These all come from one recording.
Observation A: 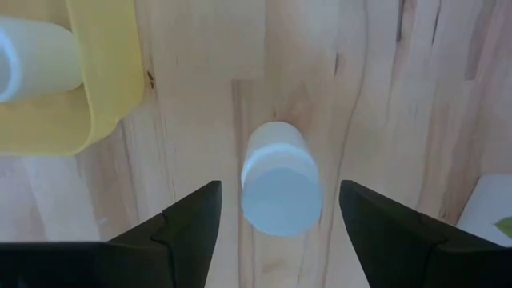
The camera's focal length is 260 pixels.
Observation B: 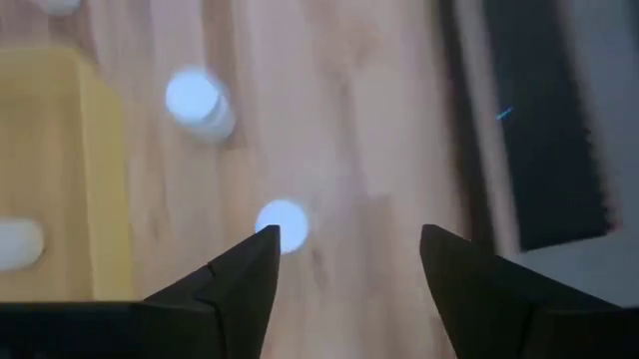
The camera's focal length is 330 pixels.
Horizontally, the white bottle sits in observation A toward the left.
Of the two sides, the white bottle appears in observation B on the left.
